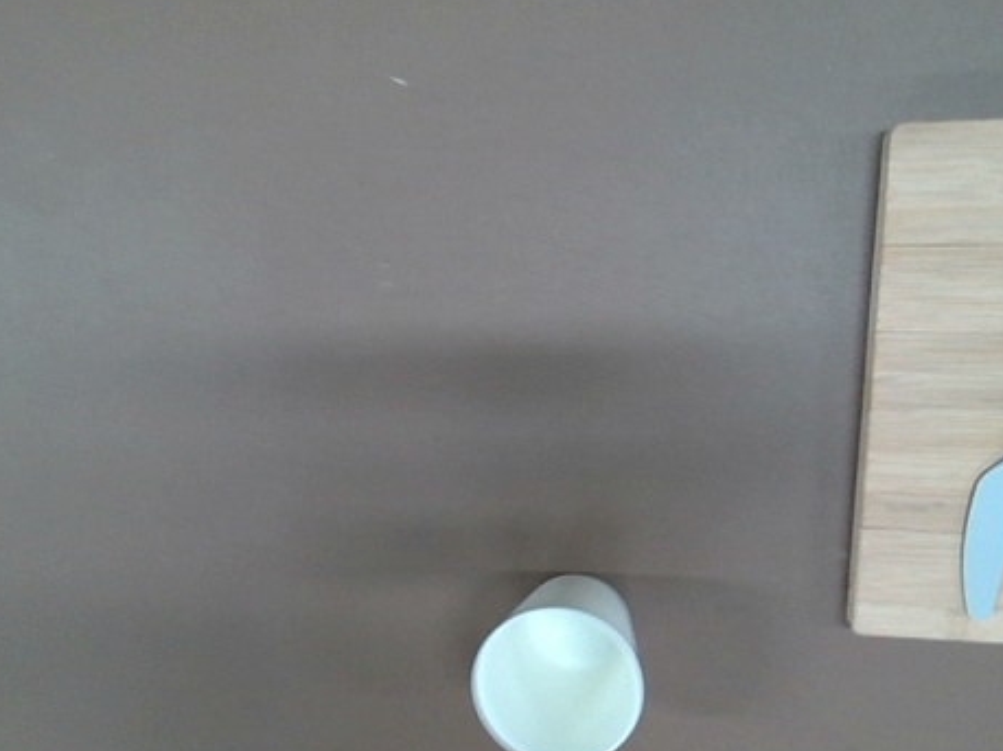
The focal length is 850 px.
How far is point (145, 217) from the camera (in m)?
0.454
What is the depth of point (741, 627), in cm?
44.2
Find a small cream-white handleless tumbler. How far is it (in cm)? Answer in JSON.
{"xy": [559, 677], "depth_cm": 44.5}
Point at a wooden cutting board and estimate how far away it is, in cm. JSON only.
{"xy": [986, 204], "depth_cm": 37.0}
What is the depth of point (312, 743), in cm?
50.4
